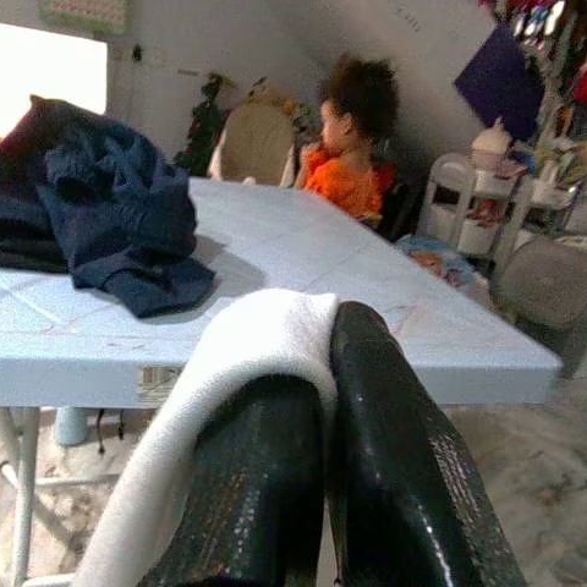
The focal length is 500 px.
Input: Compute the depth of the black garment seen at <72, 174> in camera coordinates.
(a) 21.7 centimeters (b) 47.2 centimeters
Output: b
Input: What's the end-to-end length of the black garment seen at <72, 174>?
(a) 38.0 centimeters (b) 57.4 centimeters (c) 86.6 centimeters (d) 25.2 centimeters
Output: d
